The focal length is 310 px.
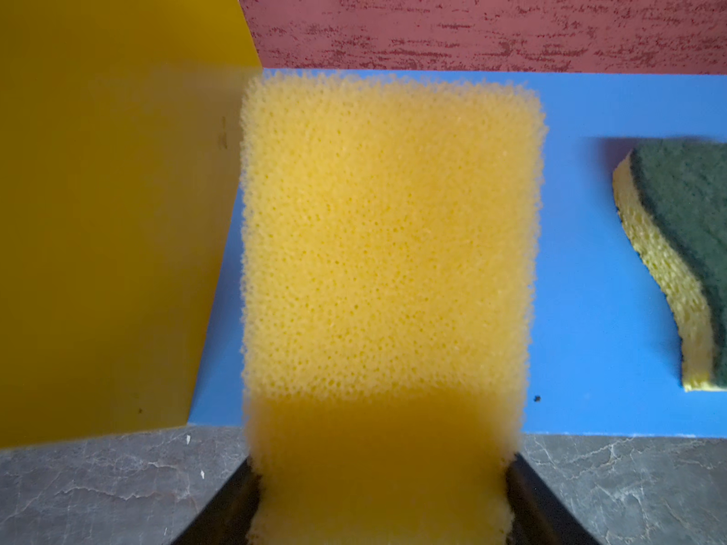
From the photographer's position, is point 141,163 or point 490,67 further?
point 490,67

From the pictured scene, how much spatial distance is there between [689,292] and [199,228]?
219mm

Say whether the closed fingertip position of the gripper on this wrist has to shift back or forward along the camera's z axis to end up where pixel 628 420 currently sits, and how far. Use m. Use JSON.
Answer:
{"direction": "forward", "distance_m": 0.027}

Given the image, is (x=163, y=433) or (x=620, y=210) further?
(x=163, y=433)

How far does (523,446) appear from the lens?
24.7 cm

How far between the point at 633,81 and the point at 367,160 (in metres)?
0.223

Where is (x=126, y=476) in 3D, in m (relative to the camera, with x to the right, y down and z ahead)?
(-0.189, 0.153, 0.260)

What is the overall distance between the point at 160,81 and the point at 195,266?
6.7 cm

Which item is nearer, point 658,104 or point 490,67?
point 658,104

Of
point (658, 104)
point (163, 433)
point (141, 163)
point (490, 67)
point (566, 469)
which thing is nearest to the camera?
point (141, 163)

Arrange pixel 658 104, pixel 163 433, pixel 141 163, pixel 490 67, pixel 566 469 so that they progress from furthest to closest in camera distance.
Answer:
pixel 490 67
pixel 163 433
pixel 566 469
pixel 658 104
pixel 141 163

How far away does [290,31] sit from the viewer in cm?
35.5

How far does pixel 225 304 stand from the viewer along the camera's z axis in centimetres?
15.2

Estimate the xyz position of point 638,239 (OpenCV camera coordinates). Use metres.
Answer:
(0.138, -0.015, 0.145)

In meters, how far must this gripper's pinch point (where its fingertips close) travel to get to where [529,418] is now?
0.071

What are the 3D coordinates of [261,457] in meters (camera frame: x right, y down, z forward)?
(-0.025, 0.043, 0.079)

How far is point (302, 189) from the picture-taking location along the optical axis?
0.247 feet

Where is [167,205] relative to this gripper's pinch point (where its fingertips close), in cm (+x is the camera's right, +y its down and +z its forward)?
(-8.0, -7.3, 2.6)

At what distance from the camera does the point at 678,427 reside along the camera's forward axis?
12.0 cm

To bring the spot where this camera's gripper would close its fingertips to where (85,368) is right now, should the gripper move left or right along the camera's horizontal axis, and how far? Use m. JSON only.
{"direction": "left", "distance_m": 0.083}

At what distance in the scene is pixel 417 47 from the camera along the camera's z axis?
1.168 feet

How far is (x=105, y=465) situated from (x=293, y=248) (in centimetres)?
30.9

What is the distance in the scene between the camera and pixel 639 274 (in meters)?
0.143

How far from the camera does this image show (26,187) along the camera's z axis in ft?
0.246

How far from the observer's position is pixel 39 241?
3.08 inches

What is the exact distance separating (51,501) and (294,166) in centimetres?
34.9
